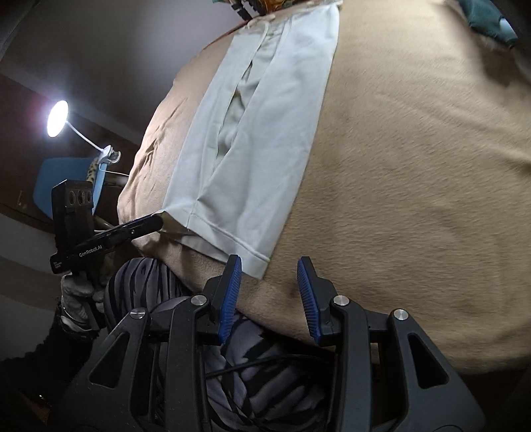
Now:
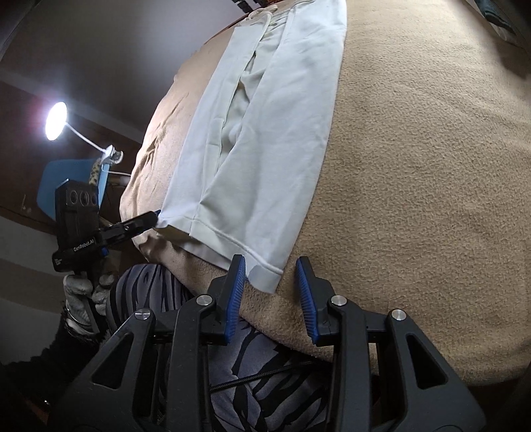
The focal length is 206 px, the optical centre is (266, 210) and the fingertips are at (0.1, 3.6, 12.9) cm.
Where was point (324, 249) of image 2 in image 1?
[306, 240]
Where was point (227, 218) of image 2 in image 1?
[221, 213]
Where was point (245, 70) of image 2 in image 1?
[241, 79]
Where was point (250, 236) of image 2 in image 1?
[241, 229]
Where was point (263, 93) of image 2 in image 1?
[257, 102]
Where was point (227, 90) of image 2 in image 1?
[224, 97]
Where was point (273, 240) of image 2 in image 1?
[261, 231]
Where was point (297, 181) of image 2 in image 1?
[283, 181]
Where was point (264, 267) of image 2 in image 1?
[252, 254]
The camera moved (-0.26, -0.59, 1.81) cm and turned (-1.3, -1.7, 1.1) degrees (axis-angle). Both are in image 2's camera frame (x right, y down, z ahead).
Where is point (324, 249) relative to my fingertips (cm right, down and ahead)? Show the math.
In image 1: (306, 240)
Lens distortion: too large to triangulate
Depth ≈ 11.2 cm
Right of the camera ≈ 3.3 cm
Down from the camera ≈ 2.2 cm
Offset = (right, down, depth) − fingertips = (3.3, 2.2, 11.2) − (0.1, 3.6, 12.9) = (3.2, -1.4, -1.7) cm
If I closed now, would that point be between the fingertips? no
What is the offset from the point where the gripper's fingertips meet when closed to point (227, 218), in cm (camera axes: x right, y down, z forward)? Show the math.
In image 1: (221, 213)
Lens distortion: small
Without the rotation = (221, 213) rotated by (1.3, 1.7, -1.1) degrees = (227, 209)
Parallax in y = 209 − 218 = -9 px, too small to triangulate
Depth ≈ 14.6 cm
Right of the camera = (x − centre x) × depth / focal length = (227 − 266) × 14.6 / 206 = -2.8 cm
Down from the camera = (y − centre y) × depth / focal length = (218 − 210) × 14.6 / 206 = 0.6 cm
Offset = (right, down, depth) − fingertips = (-2.8, 0.6, 14.6) − (0.1, 3.6, 12.9) = (-2.9, -3.0, 1.7) cm
If I closed now, would that point be between the fingertips? no
